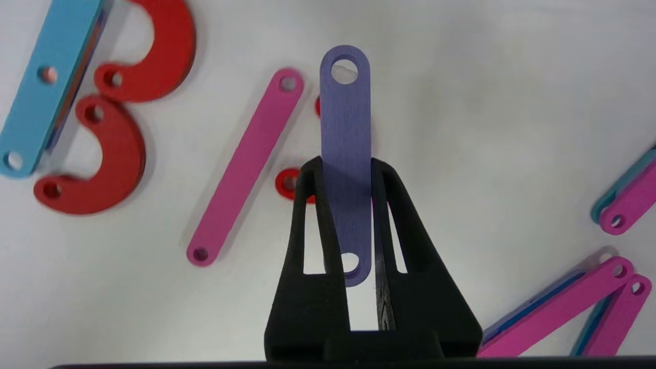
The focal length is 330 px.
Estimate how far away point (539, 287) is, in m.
0.229
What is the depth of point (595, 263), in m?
0.229
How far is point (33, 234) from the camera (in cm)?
19.5
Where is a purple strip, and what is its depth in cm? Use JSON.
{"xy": [346, 118], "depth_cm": 12.0}
